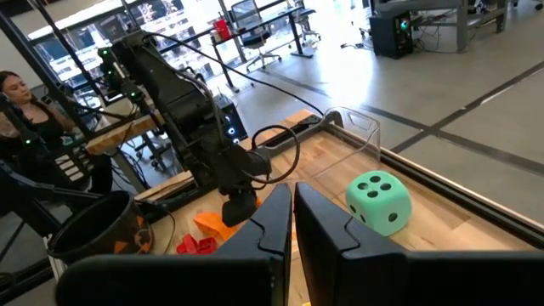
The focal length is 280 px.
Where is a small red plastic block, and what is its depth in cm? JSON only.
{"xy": [206, 243], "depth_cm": 56.3}
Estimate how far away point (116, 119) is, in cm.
176.1
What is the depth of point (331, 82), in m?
3.482
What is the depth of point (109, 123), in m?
1.762
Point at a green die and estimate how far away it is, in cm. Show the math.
Pixel: (378, 201)
Edge pixels: (351, 182), (408, 218)
Apparent size = √((408 - 351)² + (218 - 182)²) = 67 px
Real size ≈ 10.6 cm
Depth = focal length × real size / apparent size = 280 × 10.6 / 67 = 44.3 cm
